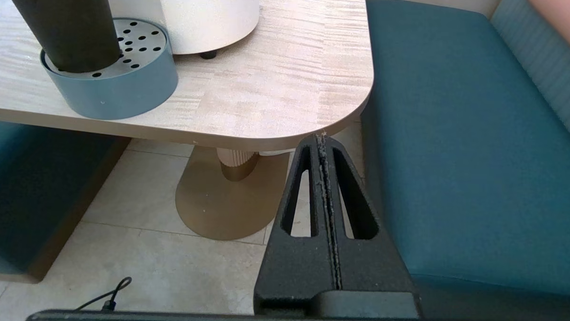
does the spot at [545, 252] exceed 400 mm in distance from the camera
yep
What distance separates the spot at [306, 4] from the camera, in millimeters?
482
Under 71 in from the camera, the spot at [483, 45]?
yep
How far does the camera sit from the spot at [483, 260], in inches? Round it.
19
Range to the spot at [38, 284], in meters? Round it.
0.84
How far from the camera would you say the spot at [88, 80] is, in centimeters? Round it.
27
